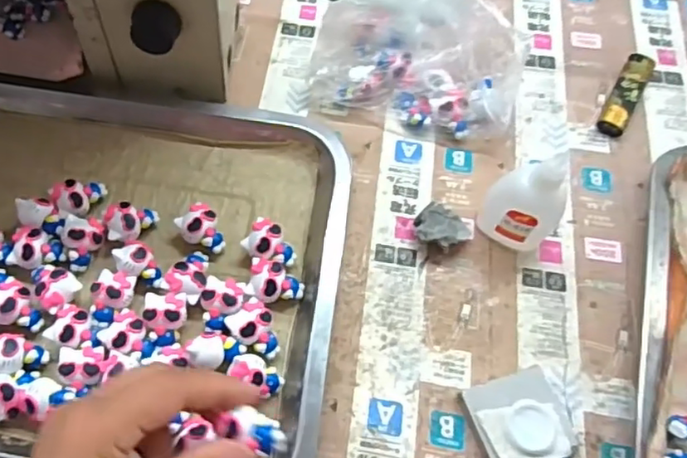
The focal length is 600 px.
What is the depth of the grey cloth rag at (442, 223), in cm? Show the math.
Edges: (423, 208), (464, 243)
Actual size ≈ 3.6 cm
Size in the image = √((464 - 423)² + (243 - 208)²) = 54 px
Distance = focal length × actual size / size in the image = 600 × 3.6 / 54 = 40.0 cm
